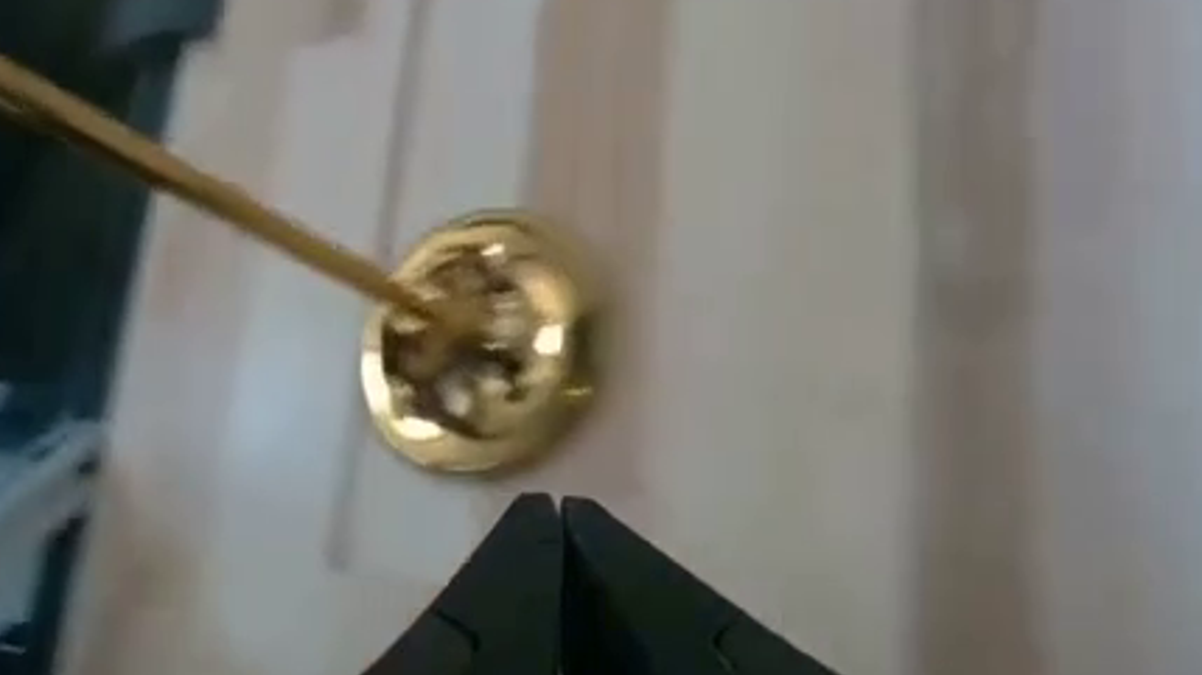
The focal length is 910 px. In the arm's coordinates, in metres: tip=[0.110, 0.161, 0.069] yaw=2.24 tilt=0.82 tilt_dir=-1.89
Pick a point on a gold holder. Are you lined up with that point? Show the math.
Gold holder: at (474, 415)
Where the gripper would land, going straight down: (748, 582)
Offset right in the image ≈ -0.060 m
Offset up in the image ≈ 0.041 m
Image right, in the arm's axes = (cos(yaw), sin(yaw)) = (cos(2.24), sin(2.24)) = (-0.620, 0.784)
Image up, in the arm's axes = (-sin(yaw), cos(yaw)) = (-0.784, -0.620)
Move = offset right × image right + offset up × image up = -0.060 × (-0.620, 0.784) + 0.041 × (-0.784, -0.620) = (0.005, -0.072) m
Target = tip + move = (0.110, 0.161) + (0.005, -0.072) = (0.115, 0.089) m
Length of the move = √(0.005² + (-0.072)²) = 0.072 m
Lined up (within 0.02 m)? 0.072 ≥ 0.02, so no
